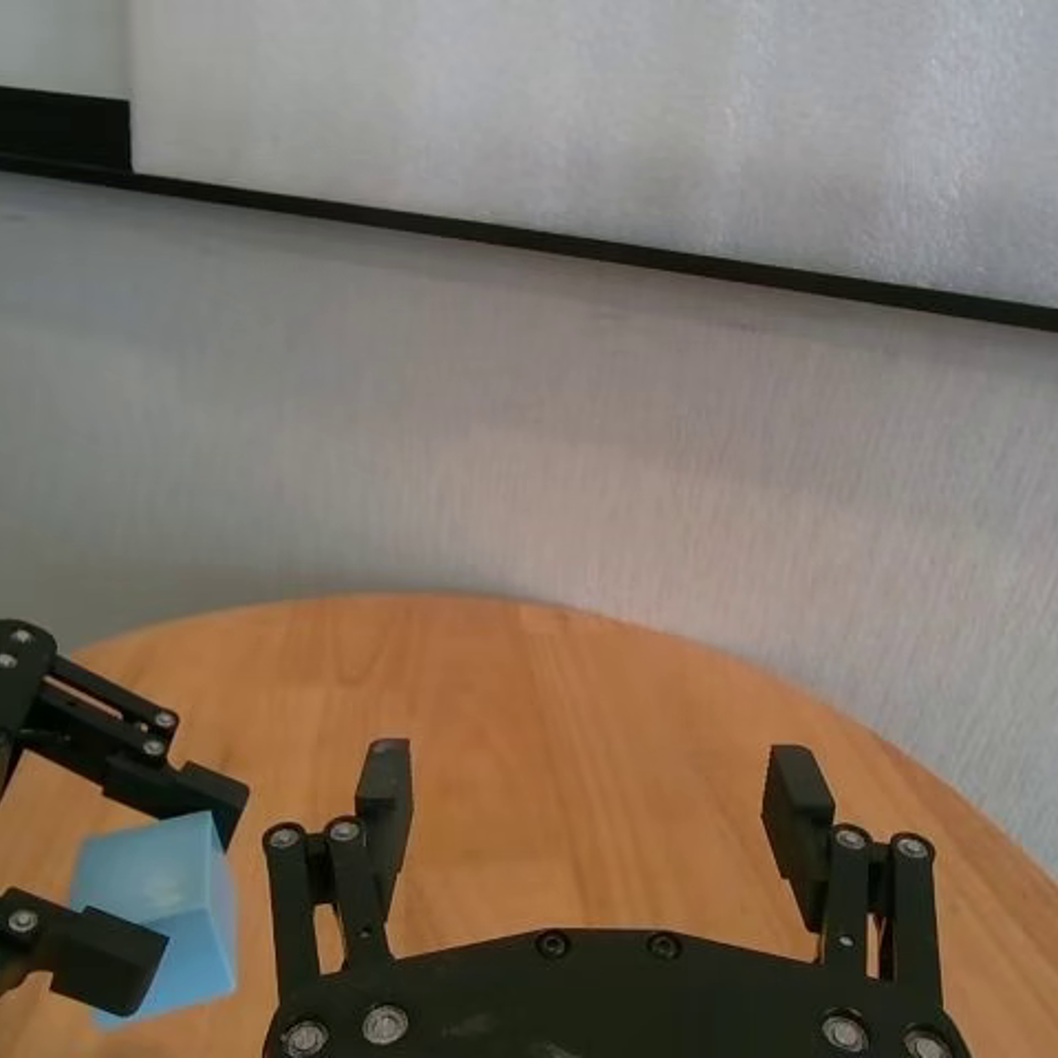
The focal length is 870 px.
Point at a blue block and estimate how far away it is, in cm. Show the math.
Location: (159, 876)
Opposite edges: (137, 828), (176, 1007)
Apparent size = √((176 − 137)² + (1007 − 828)²) = 183 px
Physical size ≈ 4.0 cm
Distance = focal length × physical size / apparent size = 870 × 4.0 / 183 = 19.0 cm
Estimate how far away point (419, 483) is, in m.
0.622
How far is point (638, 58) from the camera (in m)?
0.450
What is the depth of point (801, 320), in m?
0.489
